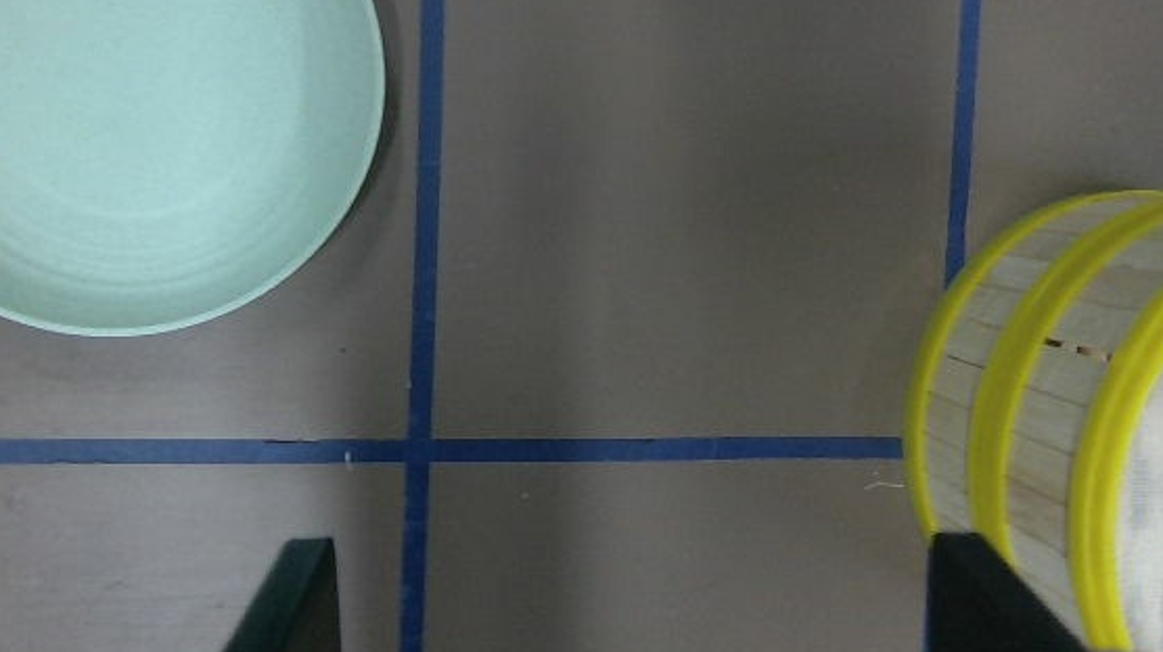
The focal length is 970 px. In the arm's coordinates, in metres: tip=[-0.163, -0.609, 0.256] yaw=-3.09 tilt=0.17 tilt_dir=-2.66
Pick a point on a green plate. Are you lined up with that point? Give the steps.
Green plate: at (130, 49)
Spot straight below the gripper: (489, 324)
Gap right in the image ≈ -0.142 m
Gap up in the image ≈ 0.115 m
Image right, in the arm's axes = (cos(yaw), sin(yaw)) = (cos(-3.09), sin(-3.09)) = (-0.999, -0.052)
Image up, in the arm's axes = (-sin(yaw), cos(yaw)) = (0.052, -0.999)
Move = gap right * image right + gap up * image up = -0.142 * (-0.999, -0.052) + 0.115 * (0.052, -0.999) = (0.148, -0.108) m
Target = tip + move = (-0.163, -0.609) + (0.148, -0.108) = (-0.015, -0.717) m
Length of the move = sqrt(0.148^2 + (-0.108)^2) = 0.183 m
Lined up (within 0.02 m)? 0.183 >= 0.02, so no
